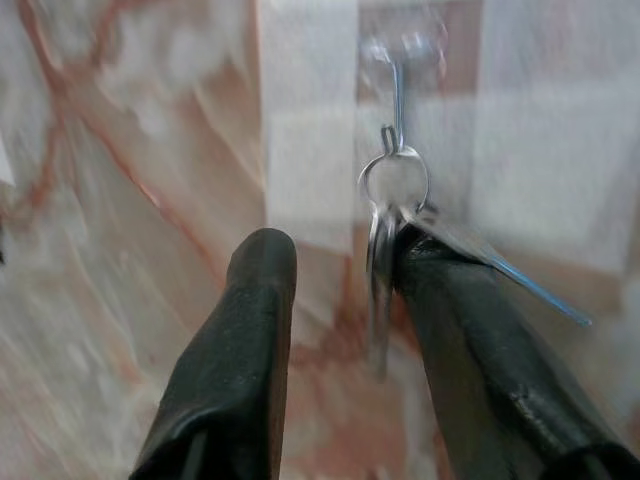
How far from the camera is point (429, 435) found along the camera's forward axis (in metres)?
0.131

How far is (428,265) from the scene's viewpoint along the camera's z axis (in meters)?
0.097

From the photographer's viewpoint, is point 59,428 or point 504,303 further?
point 59,428

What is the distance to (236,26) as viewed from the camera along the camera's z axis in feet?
0.404

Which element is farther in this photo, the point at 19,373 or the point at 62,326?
the point at 19,373

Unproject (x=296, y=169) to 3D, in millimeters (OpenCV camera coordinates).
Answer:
(-8, -22, 127)

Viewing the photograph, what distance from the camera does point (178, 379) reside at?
2.34 inches

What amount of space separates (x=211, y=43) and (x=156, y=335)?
140 mm

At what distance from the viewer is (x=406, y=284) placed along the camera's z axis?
0.106m

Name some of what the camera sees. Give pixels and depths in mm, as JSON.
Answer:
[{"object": "small metal hook", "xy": [399, 70], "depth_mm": 102}]

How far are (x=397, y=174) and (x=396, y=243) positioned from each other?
1.9 cm

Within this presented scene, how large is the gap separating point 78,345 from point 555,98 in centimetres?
28.3

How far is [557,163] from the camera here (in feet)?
0.294

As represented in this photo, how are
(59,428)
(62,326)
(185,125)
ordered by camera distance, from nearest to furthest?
(185,125) → (62,326) → (59,428)

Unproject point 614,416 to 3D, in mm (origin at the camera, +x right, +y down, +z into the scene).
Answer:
(72, 44, 99)

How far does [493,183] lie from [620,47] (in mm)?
35

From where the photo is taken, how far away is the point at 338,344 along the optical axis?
0.139m

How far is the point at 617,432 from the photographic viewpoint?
0.100 meters
